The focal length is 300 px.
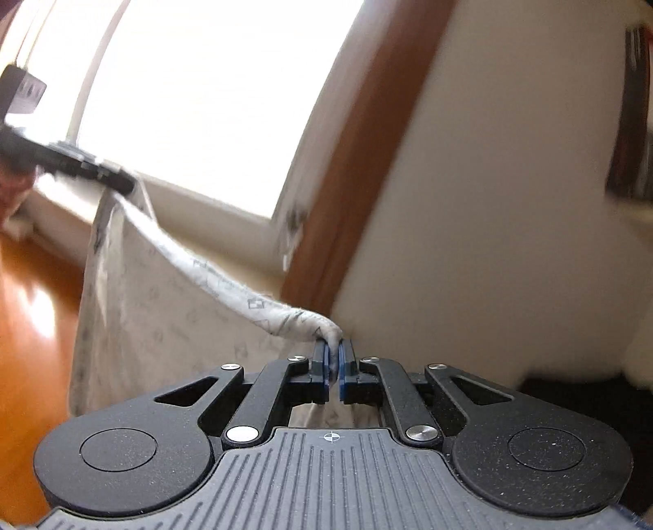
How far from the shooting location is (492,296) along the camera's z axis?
385 millimetres

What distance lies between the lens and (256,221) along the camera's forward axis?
19.65 inches

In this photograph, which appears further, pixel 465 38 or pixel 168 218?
pixel 168 218

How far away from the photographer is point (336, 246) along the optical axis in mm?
379

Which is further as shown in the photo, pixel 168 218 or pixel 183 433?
pixel 168 218

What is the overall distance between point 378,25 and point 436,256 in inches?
13.46

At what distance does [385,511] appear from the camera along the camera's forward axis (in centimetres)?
3.6

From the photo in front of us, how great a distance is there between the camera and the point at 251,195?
20.43 inches

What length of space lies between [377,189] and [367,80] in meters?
0.151

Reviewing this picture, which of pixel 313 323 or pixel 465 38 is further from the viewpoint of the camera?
pixel 465 38

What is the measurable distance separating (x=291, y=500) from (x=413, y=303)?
1.227ft

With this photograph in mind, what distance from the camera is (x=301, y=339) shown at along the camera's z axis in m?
0.143

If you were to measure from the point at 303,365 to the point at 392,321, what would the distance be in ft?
1.051

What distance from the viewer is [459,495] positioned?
3.8 centimetres

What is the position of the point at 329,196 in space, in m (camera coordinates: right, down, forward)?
(-0.005, -0.101, 0.374)

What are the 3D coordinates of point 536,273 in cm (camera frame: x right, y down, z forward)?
(29.4, -0.4, 37.1)

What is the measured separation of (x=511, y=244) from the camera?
1.210ft

